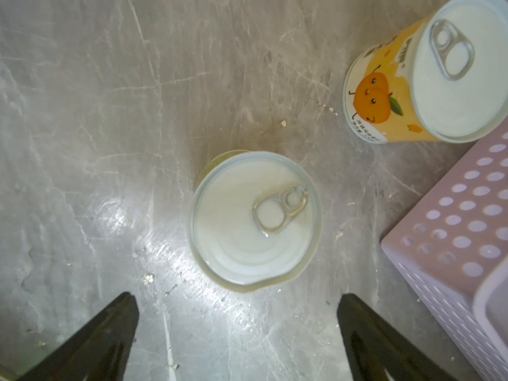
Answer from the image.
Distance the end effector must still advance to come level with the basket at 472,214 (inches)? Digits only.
2.5
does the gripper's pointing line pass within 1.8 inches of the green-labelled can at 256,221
Yes.
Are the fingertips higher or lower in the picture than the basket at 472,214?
Lower.
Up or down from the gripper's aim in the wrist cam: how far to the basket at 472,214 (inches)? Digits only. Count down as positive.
-0.1
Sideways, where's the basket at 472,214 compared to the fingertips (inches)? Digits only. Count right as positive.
6.7
